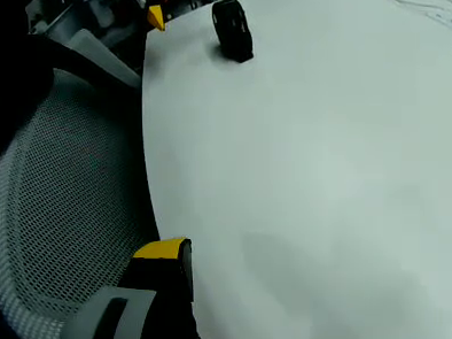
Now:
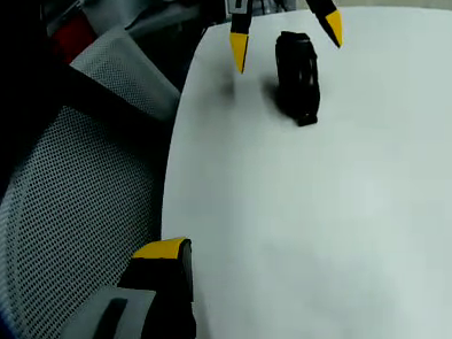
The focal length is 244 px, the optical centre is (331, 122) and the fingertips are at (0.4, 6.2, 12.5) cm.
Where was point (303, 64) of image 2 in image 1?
[234, 15]
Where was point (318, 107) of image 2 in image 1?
[252, 46]
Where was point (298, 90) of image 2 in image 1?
[235, 39]
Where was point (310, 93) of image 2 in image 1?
[244, 37]
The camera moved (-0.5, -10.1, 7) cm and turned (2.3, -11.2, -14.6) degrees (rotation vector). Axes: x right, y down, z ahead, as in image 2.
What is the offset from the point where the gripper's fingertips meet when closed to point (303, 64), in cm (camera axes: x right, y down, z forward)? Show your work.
Match in image 1: (234, 15)
Lens distortion: too large to triangulate
Depth by eye: about 27.5 cm
Right of the camera = (x - centre x) * depth / focal length = (303 - 331) * 27.5 / 244 = -3.2 cm
Down from the camera = (y - centre y) * depth / focal length = (64 - 122) * 27.5 / 244 = -6.5 cm
From the fingertips = (right, down, depth) - fingertips = (-3.2, -6.5, 27.5) - (0.4, 6.2, 12.5) = (-3.6, -12.7, 15.0) cm
Is that point where the fingertips would close? no
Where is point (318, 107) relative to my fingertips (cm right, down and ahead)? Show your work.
Match in image 1: (252, 46)
Lens distortion: too large to triangulate
Depth by eye: about 29.0 cm
Right of the camera = (x - centre x) * depth / focal length = (318 - 331) * 29.0 / 244 = -1.5 cm
Down from the camera = (y - centre y) * depth / focal length = (107 - 122) * 29.0 / 244 = -1.8 cm
From the fingertips = (right, down, depth) - fingertips = (-1.5, -1.8, 29.0) - (0.4, 6.2, 12.5) = (-1.9, -8.0, 16.5) cm
Is that point where the fingertips would close? no
